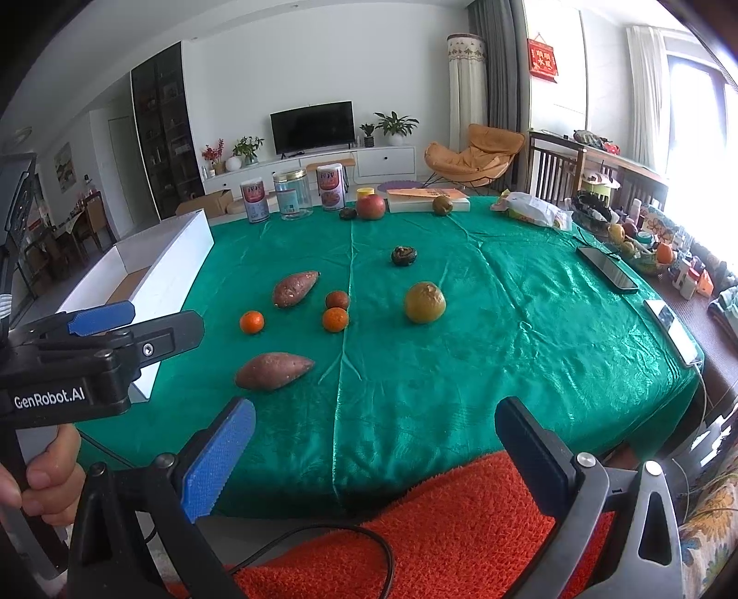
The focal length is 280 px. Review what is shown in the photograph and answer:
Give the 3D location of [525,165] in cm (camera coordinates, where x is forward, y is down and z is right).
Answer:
(203.6, -136.6, 137.0)

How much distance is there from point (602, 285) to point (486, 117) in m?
2.733

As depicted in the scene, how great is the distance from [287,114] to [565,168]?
8.755 feet

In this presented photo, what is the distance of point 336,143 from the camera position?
2604 mm

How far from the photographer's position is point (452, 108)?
223.3 cm

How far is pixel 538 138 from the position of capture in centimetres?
174.9

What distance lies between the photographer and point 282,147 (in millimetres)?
2563

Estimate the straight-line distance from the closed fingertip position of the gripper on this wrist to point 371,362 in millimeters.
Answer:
184

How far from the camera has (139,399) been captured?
267mm

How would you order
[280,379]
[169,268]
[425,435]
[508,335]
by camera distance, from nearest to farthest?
[425,435] < [280,379] < [508,335] < [169,268]

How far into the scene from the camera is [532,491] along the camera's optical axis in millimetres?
68

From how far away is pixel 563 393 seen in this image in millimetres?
251

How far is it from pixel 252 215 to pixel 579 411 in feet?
2.646

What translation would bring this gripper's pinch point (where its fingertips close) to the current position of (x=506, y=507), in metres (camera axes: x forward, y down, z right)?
(0.010, 0.087, 0.085)

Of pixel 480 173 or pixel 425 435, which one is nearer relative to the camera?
pixel 425 435

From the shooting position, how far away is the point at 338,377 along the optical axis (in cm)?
29.8

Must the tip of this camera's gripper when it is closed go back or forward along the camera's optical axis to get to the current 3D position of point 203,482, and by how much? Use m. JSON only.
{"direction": "back", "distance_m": 0.067}

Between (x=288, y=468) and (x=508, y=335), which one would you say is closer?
(x=288, y=468)

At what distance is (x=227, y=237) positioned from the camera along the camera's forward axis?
2.120ft

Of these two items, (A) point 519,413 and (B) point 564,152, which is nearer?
(A) point 519,413

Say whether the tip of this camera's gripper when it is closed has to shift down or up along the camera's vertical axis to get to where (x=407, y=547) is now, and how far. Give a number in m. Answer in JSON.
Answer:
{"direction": "down", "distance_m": 0.106}

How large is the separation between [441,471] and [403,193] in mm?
645

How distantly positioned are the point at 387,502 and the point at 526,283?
14.76 inches

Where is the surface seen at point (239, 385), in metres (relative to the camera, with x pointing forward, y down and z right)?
(0.273, 0.074, -0.142)

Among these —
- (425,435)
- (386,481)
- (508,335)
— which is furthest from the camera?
(508,335)

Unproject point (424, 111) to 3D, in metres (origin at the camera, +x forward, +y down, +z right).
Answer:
(2.408, -2.184, 0.544)

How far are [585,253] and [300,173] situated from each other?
0.688 meters
